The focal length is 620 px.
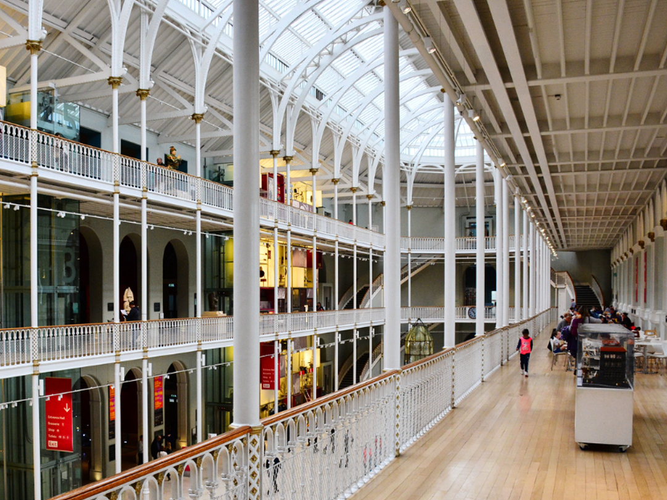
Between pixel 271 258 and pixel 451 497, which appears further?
pixel 271 258

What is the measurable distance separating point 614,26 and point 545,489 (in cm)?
608

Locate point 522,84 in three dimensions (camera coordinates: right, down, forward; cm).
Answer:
(310, -273, 1021)

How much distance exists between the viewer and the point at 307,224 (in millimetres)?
25938

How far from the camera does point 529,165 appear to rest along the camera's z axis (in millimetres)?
16808

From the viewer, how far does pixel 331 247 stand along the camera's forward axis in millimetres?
31532

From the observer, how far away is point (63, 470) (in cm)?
1707

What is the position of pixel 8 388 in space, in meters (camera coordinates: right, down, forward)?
(-8.75, 3.73, 16.63)

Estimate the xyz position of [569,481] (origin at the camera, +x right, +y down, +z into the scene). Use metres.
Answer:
(2.58, 2.54, 6.82)

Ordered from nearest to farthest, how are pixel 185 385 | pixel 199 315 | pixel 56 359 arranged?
pixel 56 359 → pixel 199 315 → pixel 185 385

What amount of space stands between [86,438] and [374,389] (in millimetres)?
15674

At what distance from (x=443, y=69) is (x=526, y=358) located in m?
8.25

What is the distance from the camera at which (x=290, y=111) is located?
77.9 feet

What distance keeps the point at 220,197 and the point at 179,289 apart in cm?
638

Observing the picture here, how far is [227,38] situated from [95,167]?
22.1ft

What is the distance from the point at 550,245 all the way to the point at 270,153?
2656cm

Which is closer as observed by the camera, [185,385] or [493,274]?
[185,385]

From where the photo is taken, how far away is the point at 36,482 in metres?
13.1

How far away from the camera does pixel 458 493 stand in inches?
250

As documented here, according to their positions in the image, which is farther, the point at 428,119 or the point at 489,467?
the point at 428,119

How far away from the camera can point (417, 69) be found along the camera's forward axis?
26.6 metres

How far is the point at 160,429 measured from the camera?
22185 mm

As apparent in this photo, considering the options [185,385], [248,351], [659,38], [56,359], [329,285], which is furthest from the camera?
[329,285]
